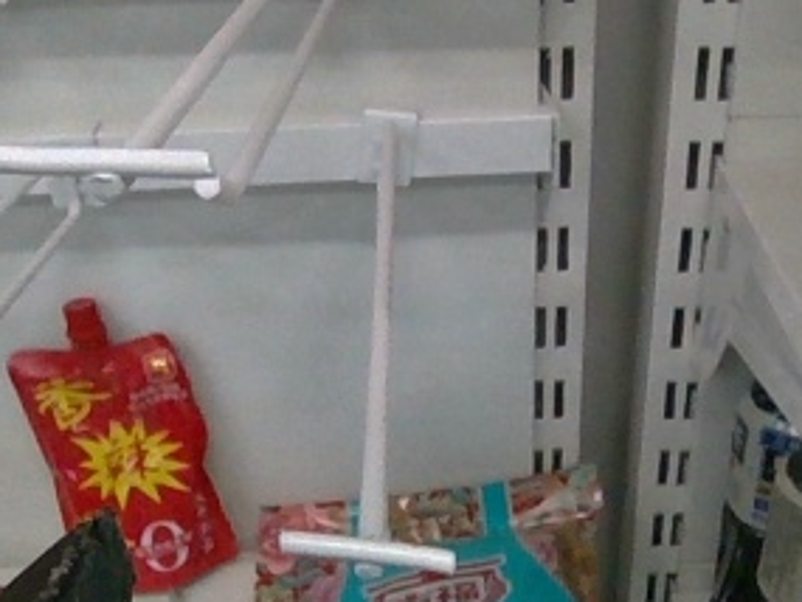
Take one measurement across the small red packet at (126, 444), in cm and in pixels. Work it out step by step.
True size ≈ 8.8 cm
Opposite edges: (51, 472), (202, 416)
Size in pixels = √((202 - 51)² + (472 - 416)²) = 161 px
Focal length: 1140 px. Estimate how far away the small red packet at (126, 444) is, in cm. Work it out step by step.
Distance = focal length · true size / size in pixels = 1140 · 8.8 / 161 = 62.3 cm
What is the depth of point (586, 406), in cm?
67.9
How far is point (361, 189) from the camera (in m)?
0.570
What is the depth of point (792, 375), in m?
0.469
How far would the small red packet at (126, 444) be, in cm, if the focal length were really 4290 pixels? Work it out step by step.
Distance = focal length · true size / size in pixels = 4290 · 8.8 / 161 = 234.5 cm
